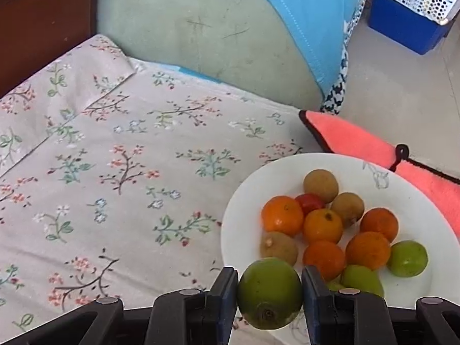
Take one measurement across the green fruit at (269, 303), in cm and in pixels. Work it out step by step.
True span ≈ 2.7 cm
Edge pixels: (269, 257), (269, 329)
Span in pixels = 329 - 257 = 72 px
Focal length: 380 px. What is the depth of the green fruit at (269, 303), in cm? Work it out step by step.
Depth = focal length · true span / span in pixels = 380 · 2.7 / 72 = 14.2 cm
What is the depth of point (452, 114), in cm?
127.7
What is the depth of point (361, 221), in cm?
30.0
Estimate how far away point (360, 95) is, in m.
1.184
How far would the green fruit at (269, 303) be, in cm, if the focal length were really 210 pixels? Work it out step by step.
Depth = focal length · true span / span in pixels = 210 · 2.7 / 72 = 7.9 cm
